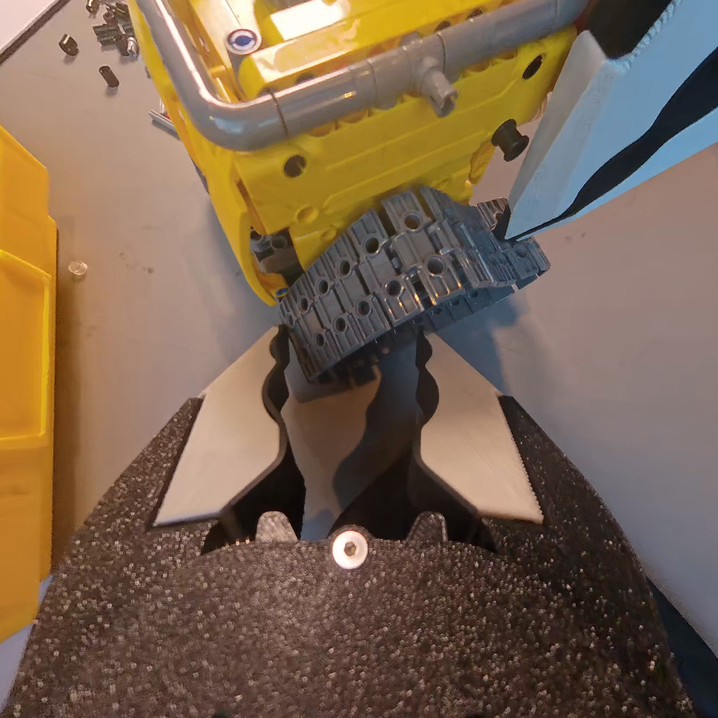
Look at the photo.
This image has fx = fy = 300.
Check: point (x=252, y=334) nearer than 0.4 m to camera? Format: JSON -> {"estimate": true}
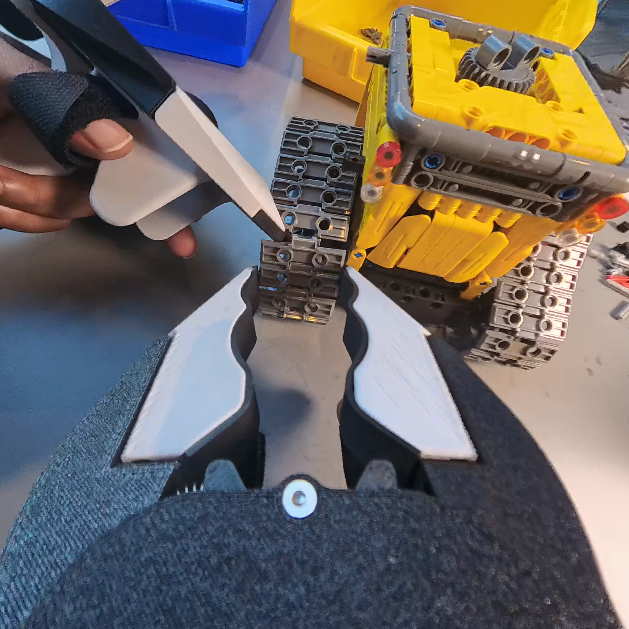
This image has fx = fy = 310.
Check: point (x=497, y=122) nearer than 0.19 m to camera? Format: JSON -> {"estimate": true}
